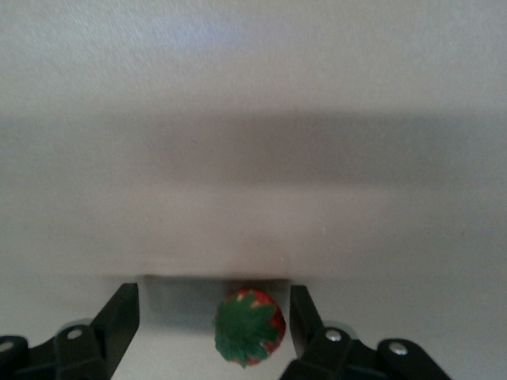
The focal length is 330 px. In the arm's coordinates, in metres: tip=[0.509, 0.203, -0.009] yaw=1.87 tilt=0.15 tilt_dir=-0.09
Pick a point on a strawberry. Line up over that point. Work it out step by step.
Strawberry: pixel (248, 321)
Spot straight below the gripper: (217, 297)
Error right in the picture ≈ 0.016 m
Error up in the picture ≈ 0.008 m (measured in the arm's xy plane; from this camera angle, the point appears below the landing spot)
Picture right, in the arm's axes = (cos(yaw), sin(yaw)) = (cos(1.87), sin(1.87)) = (-0.295, 0.956)
Picture up, in the arm's axes = (-sin(yaw), cos(yaw)) = (-0.956, -0.295)
Move = error right × picture right + error up × picture up = 0.016 × (-0.295, 0.956) + 0.008 × (-0.956, -0.295) = (-0.012, 0.013) m
Goal = tip + move = (0.509, 0.203) + (-0.012, 0.013) = (0.497, 0.216) m
Length of the move = √((-0.012)² + 0.013²) = 0.018 m
Lined up before moving (within 0.02 m)? 0.018 < 0.02, so yes
